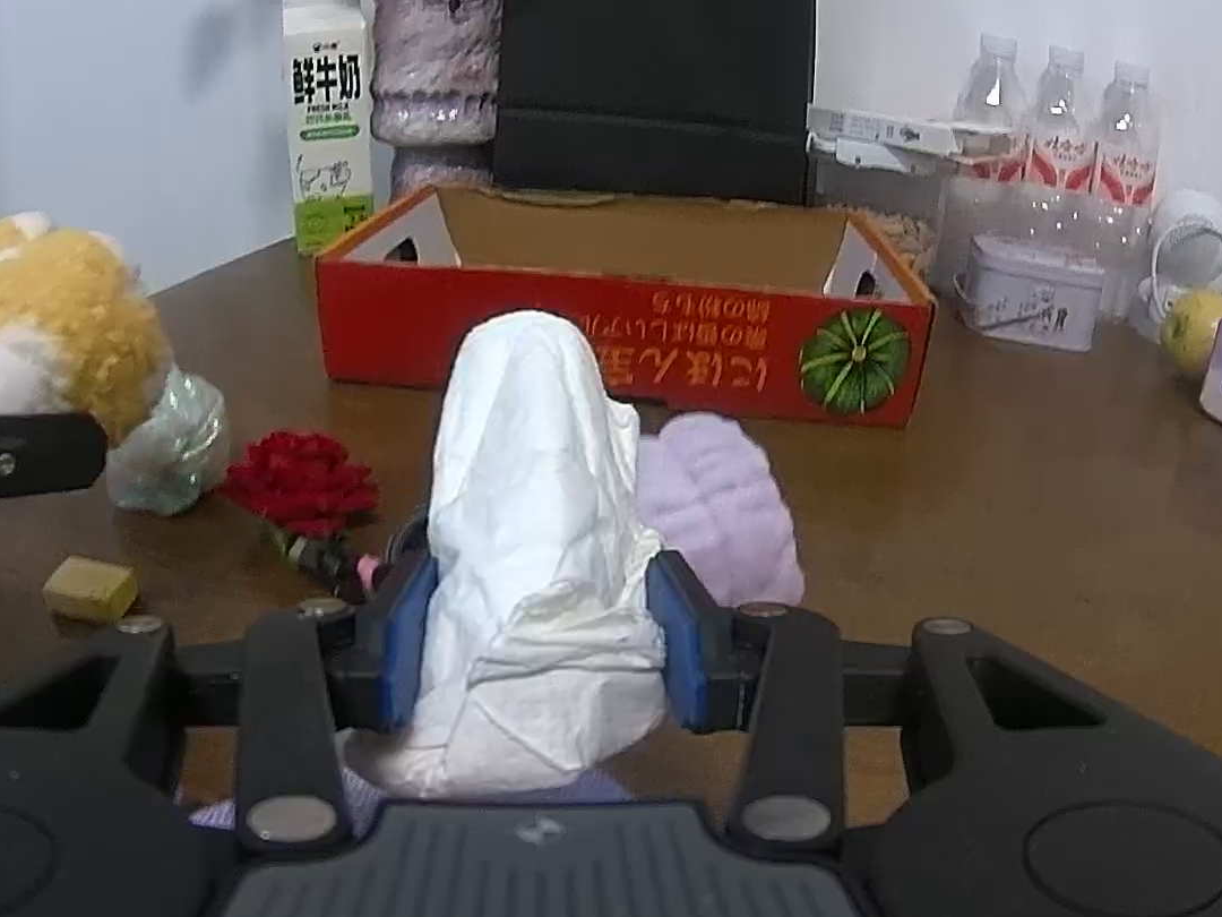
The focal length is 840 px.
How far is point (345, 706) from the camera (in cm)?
9.2
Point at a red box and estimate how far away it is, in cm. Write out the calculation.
Position in the image: (707, 305)
Edge pixels: (316, 277), (931, 323)
Apparent span = √((931 - 316)² + (323 - 277)²) = 617 px
Actual span ≈ 31.9 cm
Distance from the camera = focal length × actual span / apparent span = 840 × 31.9 / 617 = 43.4 cm
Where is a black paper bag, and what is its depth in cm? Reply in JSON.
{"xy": [656, 2], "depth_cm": 59.1}
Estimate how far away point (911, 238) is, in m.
0.589
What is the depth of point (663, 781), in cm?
21.2
